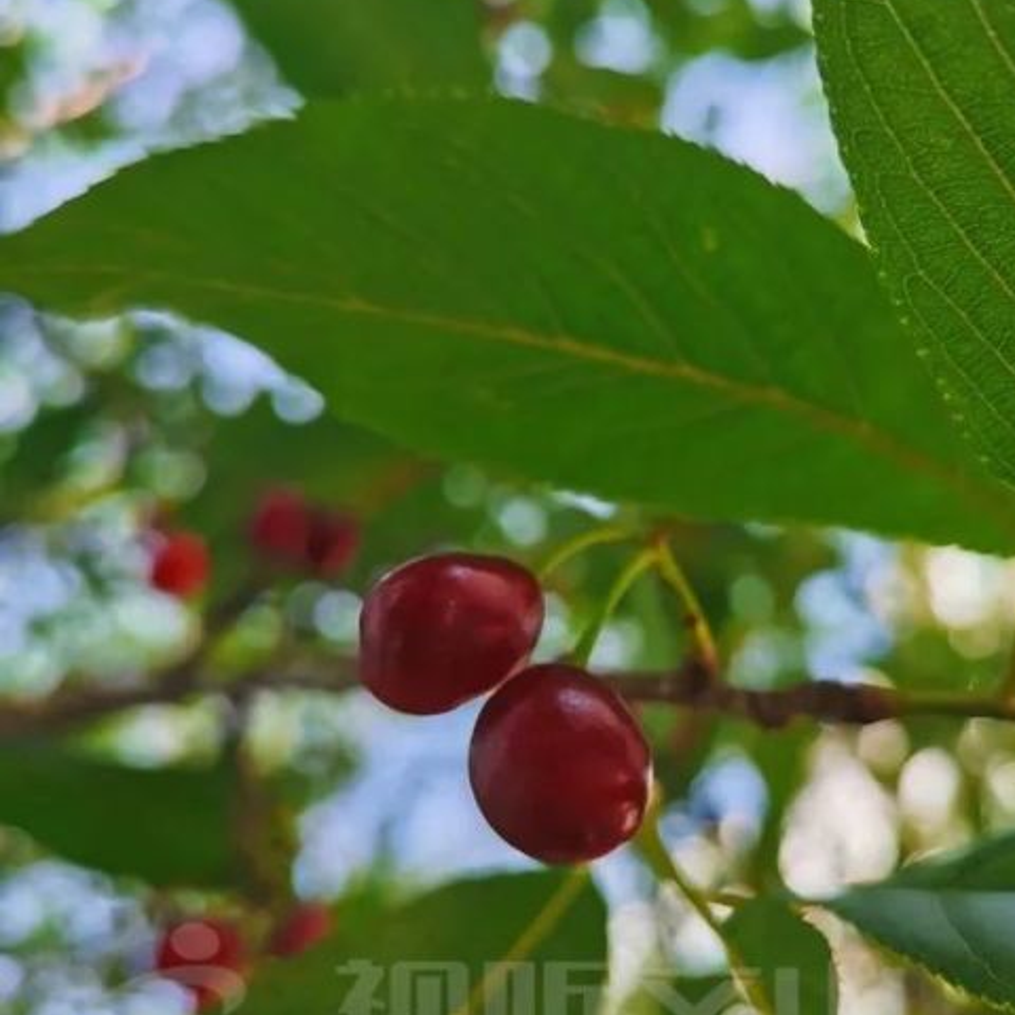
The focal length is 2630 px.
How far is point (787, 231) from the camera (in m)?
0.160
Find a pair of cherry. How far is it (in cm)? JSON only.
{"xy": [527, 715], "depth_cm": 15.7}
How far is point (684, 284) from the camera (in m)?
0.161
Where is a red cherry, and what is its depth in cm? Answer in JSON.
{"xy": [559, 766], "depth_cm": 15.6}
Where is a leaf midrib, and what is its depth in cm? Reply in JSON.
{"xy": [582, 356], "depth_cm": 16.7}
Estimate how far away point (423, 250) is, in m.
0.162
